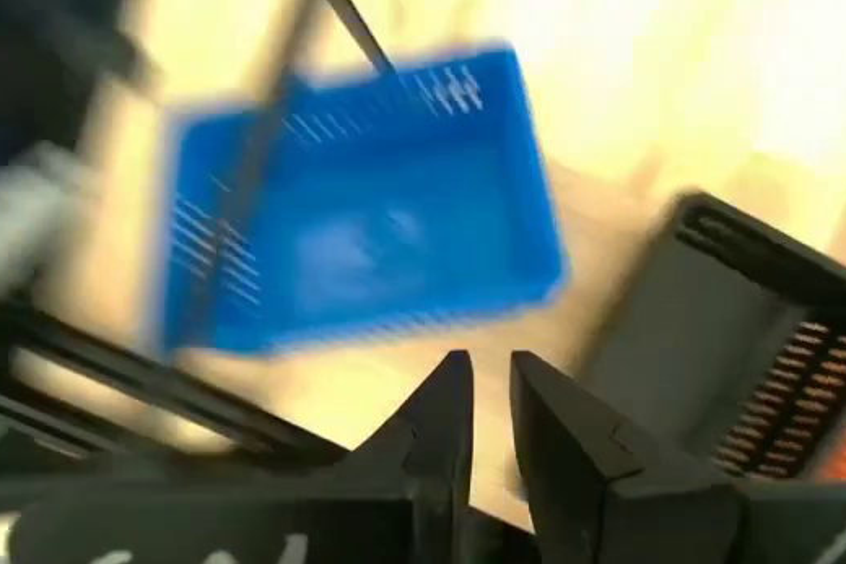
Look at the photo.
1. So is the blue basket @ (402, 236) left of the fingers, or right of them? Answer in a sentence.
To grasp the blue basket @ (402, 236), the jaws have to slide left.
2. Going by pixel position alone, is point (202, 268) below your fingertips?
Nope.
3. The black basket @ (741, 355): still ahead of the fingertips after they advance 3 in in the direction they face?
yep
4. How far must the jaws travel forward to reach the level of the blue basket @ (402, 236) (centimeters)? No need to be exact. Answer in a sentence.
The approach-axis offset between the TCP and the blue basket @ (402, 236) is 18 cm.
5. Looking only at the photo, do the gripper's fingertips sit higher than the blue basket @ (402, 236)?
Nope.
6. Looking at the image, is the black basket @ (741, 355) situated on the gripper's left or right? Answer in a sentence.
To bring the tool in line with the black basket @ (741, 355), nudge it right.
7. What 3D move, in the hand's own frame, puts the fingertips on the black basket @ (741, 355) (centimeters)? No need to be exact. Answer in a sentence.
Measured from the fingertips in the gripper frame, the black basket @ (741, 355) lies 15 cm to the right, 8 cm down and 15 cm forward.
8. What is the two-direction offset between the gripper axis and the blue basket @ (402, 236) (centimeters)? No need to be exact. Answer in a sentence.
The sideways and vertical offset from the gripper's axis to the blue basket @ (402, 236) is 4 cm to the left and 2 cm down.
